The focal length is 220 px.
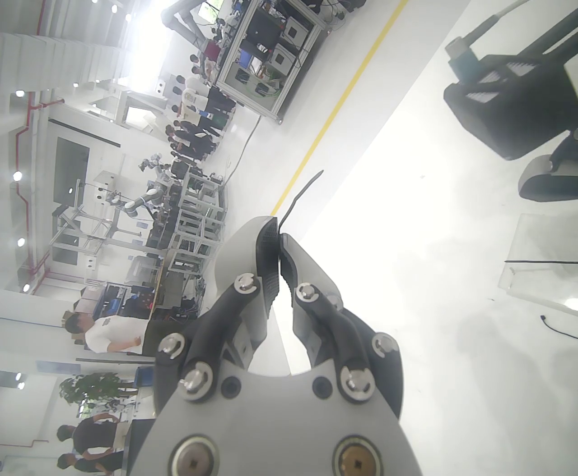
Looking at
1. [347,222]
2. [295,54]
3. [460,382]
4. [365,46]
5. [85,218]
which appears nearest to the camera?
[460,382]

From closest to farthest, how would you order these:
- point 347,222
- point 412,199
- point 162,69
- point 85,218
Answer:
1. point 412,199
2. point 347,222
3. point 85,218
4. point 162,69

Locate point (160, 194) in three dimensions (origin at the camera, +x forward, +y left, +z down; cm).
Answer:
(349.3, 197.6, -71.0)

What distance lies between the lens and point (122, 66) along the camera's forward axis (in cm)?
485.5

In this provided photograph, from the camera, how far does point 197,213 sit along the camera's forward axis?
13.012 feet

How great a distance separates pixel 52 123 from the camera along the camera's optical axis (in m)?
4.660

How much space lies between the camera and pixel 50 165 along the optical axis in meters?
4.863

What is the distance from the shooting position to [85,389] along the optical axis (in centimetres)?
412.4

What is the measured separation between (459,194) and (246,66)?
10.204 feet

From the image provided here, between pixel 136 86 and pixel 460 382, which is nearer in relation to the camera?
pixel 460 382

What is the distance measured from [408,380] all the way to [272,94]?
10.805 ft

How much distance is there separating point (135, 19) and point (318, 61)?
499.0 centimetres

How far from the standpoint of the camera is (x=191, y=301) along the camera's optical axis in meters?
4.168

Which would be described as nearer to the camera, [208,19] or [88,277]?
[208,19]

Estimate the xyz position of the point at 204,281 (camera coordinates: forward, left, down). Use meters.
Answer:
(4.043, 1.433, 0.813)

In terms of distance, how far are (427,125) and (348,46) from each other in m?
2.365

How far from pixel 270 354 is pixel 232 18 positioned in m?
3.778

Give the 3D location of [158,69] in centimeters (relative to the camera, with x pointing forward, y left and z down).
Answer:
(507.5, 303.3, -417.7)

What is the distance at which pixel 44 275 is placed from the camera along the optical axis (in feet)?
16.997

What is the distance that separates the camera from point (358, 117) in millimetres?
1648

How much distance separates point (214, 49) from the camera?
231.9cm

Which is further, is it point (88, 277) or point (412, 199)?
point (88, 277)

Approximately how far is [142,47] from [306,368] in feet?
23.739
